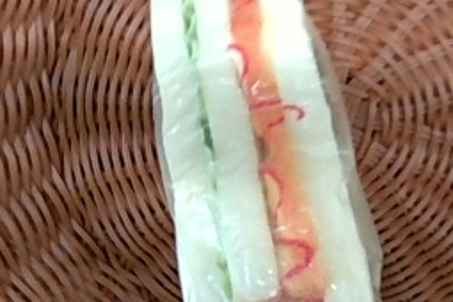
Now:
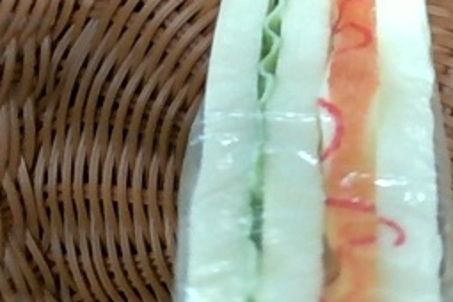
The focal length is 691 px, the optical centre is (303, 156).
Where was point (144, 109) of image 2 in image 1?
[127, 102]
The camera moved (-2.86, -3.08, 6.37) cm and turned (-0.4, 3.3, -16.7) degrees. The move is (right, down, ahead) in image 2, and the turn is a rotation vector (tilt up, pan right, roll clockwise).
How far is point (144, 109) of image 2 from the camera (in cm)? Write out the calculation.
In image 1: (127, 102)
Lens distortion: small
Corrected for the turn = (127, 102) rotated by (0.4, -3.3, 16.7) degrees = (109, 41)
Shift in y = 41 − 109 = -68 px
Pixels from centre = 41 − 156 = -115 px
Depth = (focal length × move down − pixels from centre × move ahead) ÷ shift = (691 × (-3.08) − (-115) × 6.37) ÷ (-68) = (-2128.28 − (-732.55)) ÷ (-68) = -1395.73 ÷ (-68) = 20.5 cm
